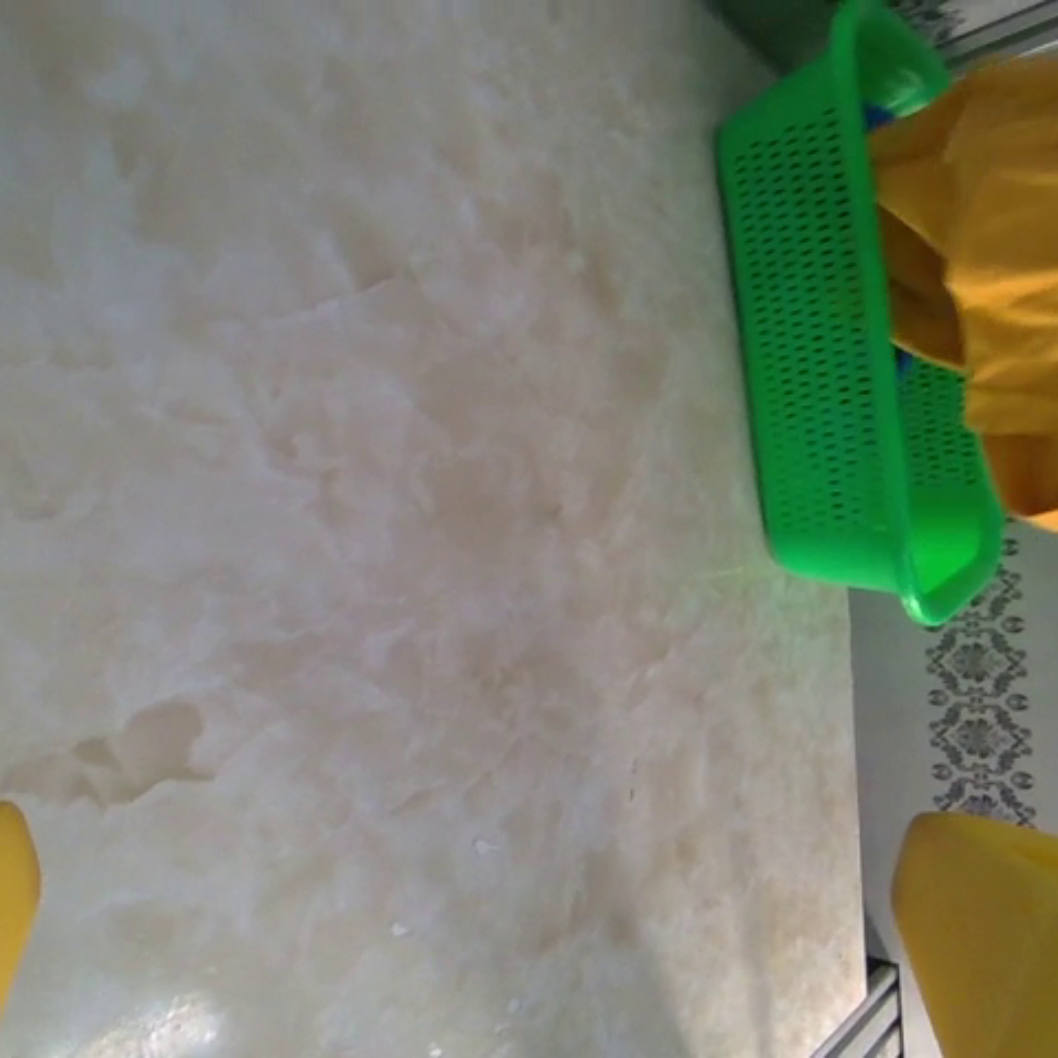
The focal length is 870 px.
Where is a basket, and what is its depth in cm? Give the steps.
Location: (871, 472)
Edge pixels: (823, 55), (892, 590)
Apparent span = √((892 - 823)² + (590 - 55)²) = 539 px
True span ≈ 30.7 cm
Distance from the camera = focal length · true span / apparent span = 870 · 30.7 / 539 = 49.6 cm
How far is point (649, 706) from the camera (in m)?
0.46
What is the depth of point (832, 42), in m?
0.47
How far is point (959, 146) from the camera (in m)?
0.37
